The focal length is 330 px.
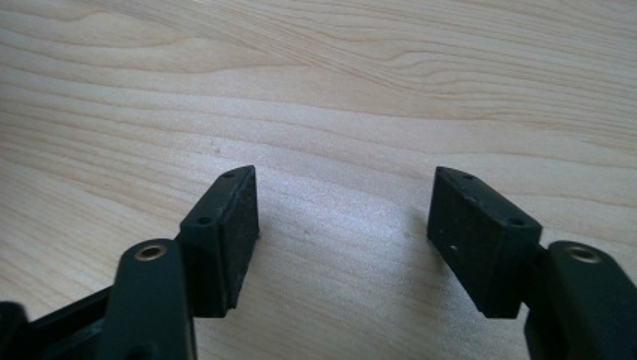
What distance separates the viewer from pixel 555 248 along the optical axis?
0.207ft

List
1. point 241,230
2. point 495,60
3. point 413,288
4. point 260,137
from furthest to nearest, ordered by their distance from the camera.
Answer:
1. point 495,60
2. point 260,137
3. point 413,288
4. point 241,230

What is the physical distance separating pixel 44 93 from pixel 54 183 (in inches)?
1.87

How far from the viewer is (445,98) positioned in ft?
0.448

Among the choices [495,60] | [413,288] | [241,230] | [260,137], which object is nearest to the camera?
[241,230]

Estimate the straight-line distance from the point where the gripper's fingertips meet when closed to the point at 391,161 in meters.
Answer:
0.025

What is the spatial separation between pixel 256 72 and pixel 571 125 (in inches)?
5.22

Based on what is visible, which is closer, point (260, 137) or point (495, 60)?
point (260, 137)

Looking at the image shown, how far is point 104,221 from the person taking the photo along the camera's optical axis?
0.362 ft

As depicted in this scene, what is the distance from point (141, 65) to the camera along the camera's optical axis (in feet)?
0.477

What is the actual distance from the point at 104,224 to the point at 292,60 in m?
0.099

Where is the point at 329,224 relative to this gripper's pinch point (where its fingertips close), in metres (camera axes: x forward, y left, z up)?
(-0.002, 0.005, -0.008)

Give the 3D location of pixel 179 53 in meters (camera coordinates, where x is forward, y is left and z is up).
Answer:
(0.149, 0.063, 0.058)

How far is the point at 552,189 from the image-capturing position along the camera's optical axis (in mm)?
117

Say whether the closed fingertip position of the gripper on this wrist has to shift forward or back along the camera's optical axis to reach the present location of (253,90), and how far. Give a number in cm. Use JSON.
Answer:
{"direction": "forward", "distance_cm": 2.6}

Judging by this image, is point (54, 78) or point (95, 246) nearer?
point (95, 246)

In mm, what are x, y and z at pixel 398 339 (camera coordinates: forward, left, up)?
(93, -23, -46)

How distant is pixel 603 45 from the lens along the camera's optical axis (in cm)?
15.3

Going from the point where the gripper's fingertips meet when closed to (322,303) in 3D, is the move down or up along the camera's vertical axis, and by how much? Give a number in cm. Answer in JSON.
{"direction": "down", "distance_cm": 3.1}

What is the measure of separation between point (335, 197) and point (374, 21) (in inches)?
3.83

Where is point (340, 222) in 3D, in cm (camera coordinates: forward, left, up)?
(11.0, -0.8, -1.5)

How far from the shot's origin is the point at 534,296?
0.065 metres

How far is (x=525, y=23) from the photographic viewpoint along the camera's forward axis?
6.27 inches

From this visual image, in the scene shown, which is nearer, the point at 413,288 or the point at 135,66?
the point at 413,288

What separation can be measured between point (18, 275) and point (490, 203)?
13.8 centimetres

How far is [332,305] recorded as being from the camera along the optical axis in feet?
0.319

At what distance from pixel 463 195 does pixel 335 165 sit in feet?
0.171
